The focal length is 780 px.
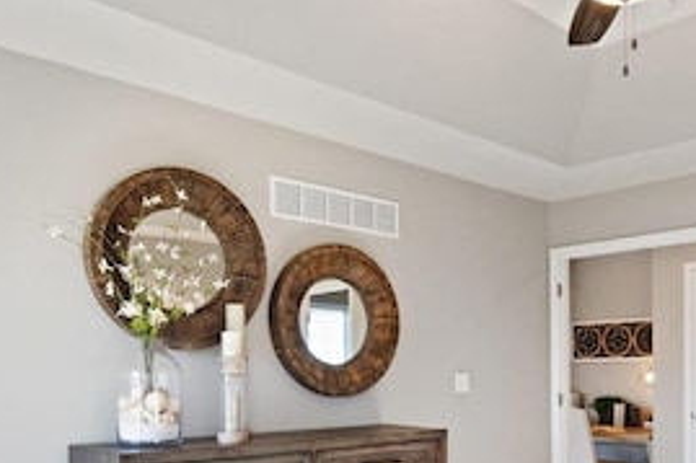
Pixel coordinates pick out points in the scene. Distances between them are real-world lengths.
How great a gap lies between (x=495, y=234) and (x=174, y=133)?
221cm

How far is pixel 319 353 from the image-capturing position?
3906mm

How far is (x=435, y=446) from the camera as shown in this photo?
3583 millimetres

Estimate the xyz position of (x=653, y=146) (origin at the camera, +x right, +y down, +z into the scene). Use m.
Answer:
(1.77, -0.49, 4.42)

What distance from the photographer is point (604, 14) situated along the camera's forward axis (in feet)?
8.87

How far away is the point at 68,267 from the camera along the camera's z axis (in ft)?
10.5

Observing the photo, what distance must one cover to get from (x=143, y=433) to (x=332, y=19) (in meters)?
1.86

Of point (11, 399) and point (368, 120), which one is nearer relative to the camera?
point (11, 399)

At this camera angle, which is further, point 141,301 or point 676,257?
point 676,257

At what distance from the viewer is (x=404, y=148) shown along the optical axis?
14.4ft

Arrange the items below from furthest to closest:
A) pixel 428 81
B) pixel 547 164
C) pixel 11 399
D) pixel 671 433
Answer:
pixel 671 433 > pixel 547 164 > pixel 428 81 > pixel 11 399

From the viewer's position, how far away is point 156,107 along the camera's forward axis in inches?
140

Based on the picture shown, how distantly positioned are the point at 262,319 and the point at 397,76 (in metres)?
1.32

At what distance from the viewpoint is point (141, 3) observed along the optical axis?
3128 millimetres

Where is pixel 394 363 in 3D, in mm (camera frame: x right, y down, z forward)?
(264, 737, 4250)

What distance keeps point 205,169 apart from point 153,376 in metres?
0.96

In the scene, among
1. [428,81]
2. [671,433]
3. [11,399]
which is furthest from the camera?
[671,433]

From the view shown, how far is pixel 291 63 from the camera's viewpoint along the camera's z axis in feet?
11.7

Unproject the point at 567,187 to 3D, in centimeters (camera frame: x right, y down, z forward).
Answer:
(145, -28, 506)

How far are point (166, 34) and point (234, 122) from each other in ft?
2.00

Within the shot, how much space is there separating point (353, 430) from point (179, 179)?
1.39 meters

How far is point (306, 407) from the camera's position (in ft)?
12.7

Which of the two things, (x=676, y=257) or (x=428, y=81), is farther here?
(x=676, y=257)
